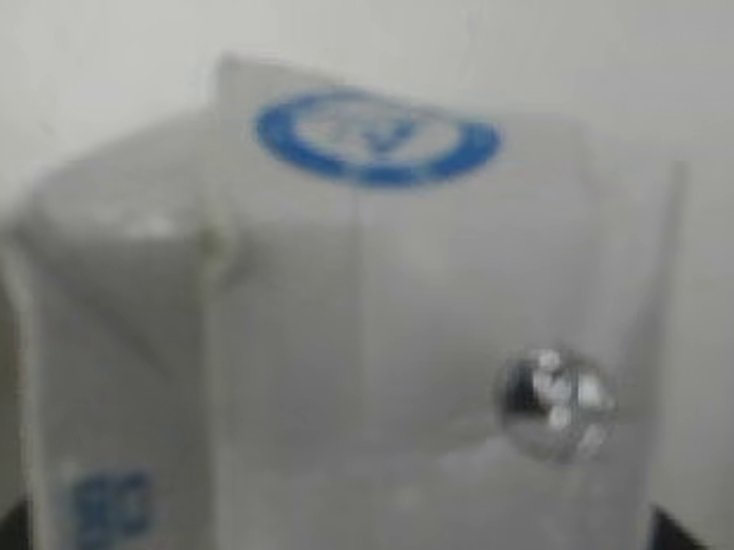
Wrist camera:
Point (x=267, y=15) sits 19.8cm from the camera.
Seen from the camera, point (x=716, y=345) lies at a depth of 20.4cm.
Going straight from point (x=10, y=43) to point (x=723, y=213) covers 12.8cm.
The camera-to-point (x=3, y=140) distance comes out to 20.4cm.
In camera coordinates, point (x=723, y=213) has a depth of 20.2cm.
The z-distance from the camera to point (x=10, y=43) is 20.2cm.
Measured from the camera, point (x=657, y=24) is 19.8cm away.
